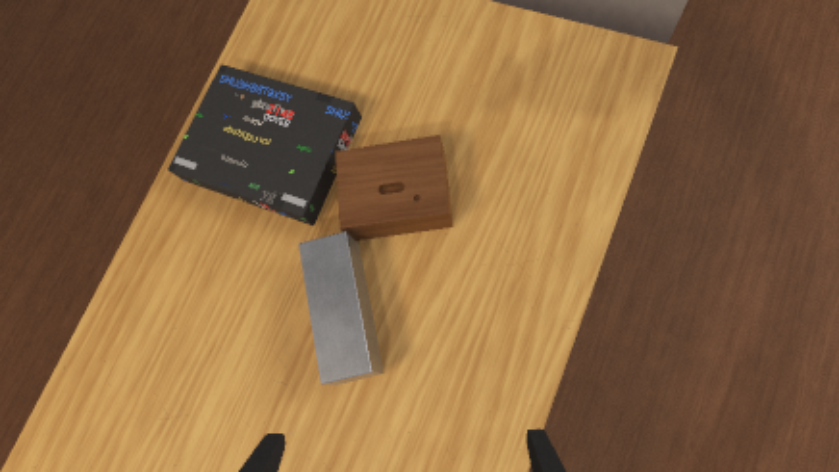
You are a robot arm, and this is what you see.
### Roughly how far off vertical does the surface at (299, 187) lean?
90 degrees.

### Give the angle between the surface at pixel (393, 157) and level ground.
0 degrees.

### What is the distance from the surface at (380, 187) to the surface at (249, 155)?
154 millimeters.

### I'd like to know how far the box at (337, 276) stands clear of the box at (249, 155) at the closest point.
33 millimeters.

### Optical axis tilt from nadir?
20 degrees.

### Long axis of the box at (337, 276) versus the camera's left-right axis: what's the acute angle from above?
78 degrees.

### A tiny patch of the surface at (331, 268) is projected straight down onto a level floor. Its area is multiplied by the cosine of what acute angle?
0 degrees.

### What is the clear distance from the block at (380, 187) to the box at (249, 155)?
10 millimeters.

